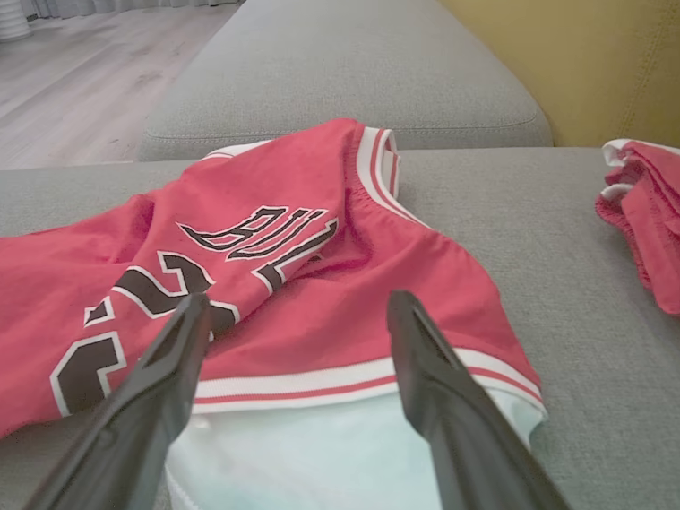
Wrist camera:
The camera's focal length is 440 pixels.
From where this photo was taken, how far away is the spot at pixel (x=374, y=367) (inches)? 7.7 in.
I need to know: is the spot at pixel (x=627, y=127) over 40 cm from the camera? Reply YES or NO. YES.
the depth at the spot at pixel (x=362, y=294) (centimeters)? 20.7 cm.
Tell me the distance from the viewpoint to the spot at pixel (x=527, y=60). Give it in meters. 0.714 m.
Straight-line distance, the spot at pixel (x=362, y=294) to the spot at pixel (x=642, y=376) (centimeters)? 13.3 cm.
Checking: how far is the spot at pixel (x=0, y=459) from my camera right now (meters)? 0.167 m.
